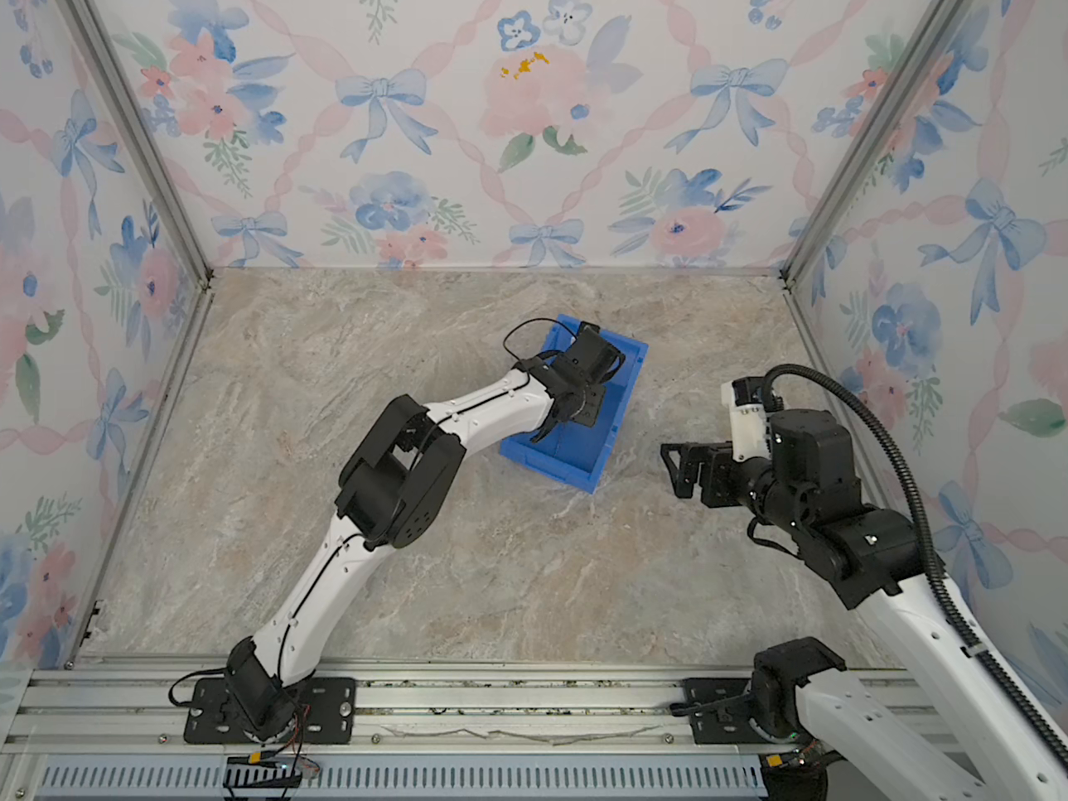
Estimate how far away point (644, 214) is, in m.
1.158
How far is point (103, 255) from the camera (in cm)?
95.7
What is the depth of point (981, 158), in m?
0.823
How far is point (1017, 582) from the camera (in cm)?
77.0
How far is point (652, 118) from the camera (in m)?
1.008
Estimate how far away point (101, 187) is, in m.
0.928
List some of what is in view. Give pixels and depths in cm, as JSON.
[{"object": "aluminium mounting rail frame", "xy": [425, 730], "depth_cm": 74.7}]
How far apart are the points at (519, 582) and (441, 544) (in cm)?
12.2
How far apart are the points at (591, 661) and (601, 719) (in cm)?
6.4
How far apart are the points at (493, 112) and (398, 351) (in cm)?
43.5
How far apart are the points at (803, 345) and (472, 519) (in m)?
0.683
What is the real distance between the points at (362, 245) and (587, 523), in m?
0.661
